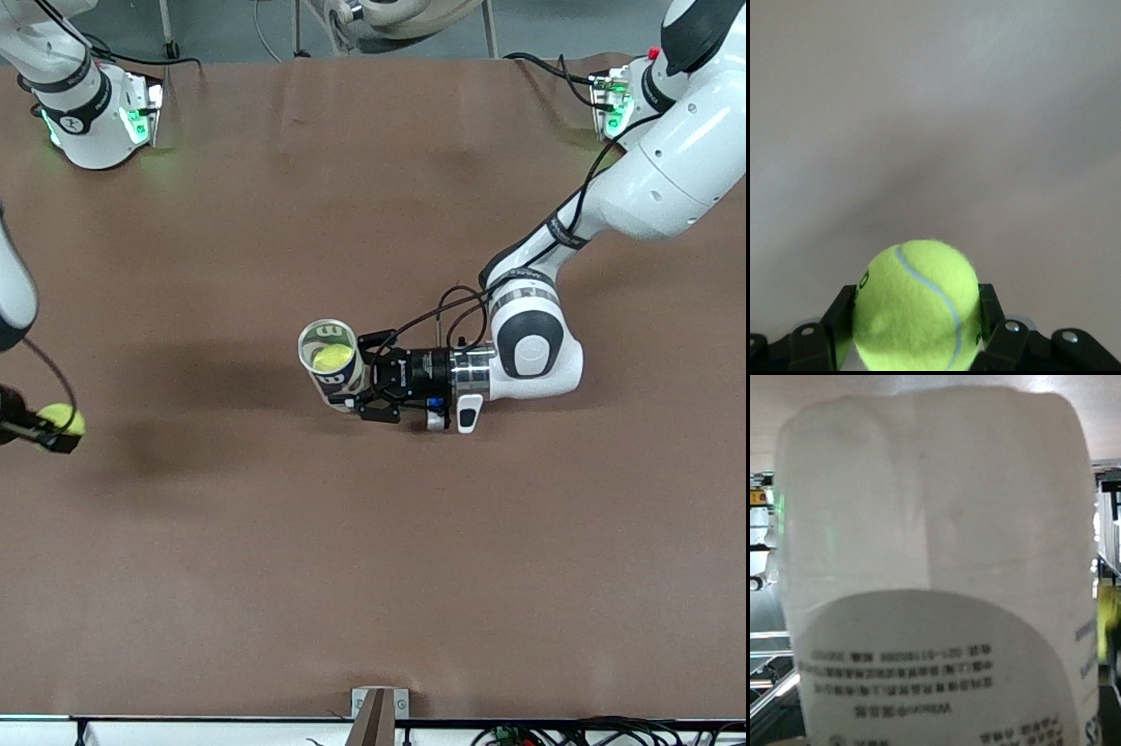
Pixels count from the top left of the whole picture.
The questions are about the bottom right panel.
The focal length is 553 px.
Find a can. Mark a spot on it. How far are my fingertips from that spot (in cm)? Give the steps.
Where the fingertips would meet: pixel (981, 728), depth ≈ 16.4 cm
Can: pixel (938, 615), depth ≈ 10.0 cm
Forward = object depth - fingertip depth = 10.0 - 16.4 = -6.4 cm
Right of the fingertips ≈ -0.4 cm
Down from the fingertips ≈ -4.5 cm
Total distance = √(forward² + right² + down²) = √((-6.4)² + (-0.4)² + (-4.5)²) = 7.8 cm
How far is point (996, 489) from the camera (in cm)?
10.3
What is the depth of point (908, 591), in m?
0.10
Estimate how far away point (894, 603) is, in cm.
10.0
